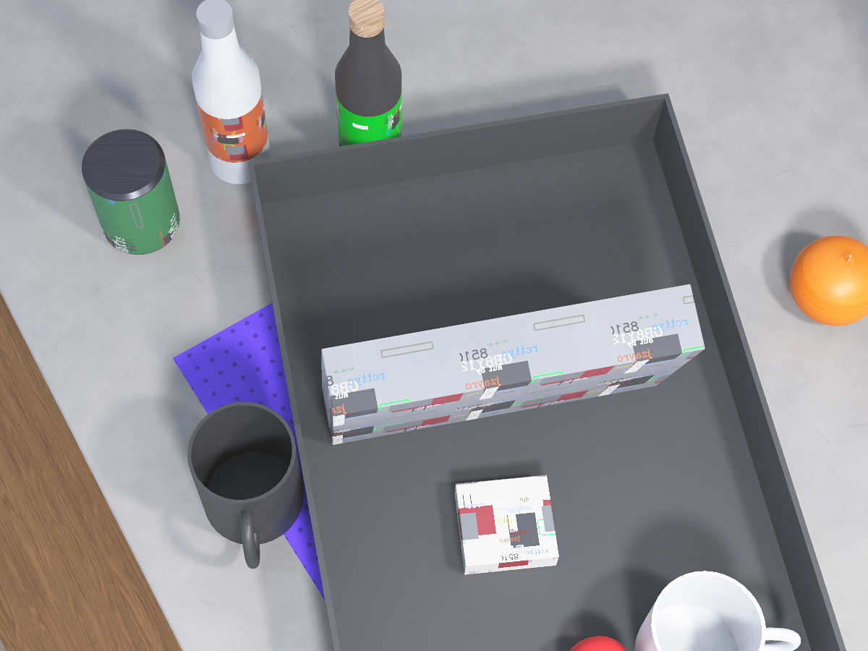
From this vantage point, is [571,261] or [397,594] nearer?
[397,594]

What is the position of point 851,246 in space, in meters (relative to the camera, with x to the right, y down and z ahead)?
(0.376, -0.071, 1.375)

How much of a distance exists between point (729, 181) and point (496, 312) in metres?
0.272

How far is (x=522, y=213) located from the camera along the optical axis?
57.61 inches

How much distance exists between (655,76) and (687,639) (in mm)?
573

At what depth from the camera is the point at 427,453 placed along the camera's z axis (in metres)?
1.357

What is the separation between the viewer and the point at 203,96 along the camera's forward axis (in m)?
1.349

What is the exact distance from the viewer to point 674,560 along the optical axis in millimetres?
1320

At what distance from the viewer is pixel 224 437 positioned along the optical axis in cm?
130.4

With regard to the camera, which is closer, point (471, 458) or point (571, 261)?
point (471, 458)

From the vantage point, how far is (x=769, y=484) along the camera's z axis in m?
1.325

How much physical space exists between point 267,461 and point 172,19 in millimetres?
491

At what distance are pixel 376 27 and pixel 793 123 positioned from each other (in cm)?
47.2

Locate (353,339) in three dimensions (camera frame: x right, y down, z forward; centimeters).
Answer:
(-7.4, 1.3, 140.3)

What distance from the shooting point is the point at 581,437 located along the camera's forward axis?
1366mm

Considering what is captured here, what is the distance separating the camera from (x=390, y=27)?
5.103 feet
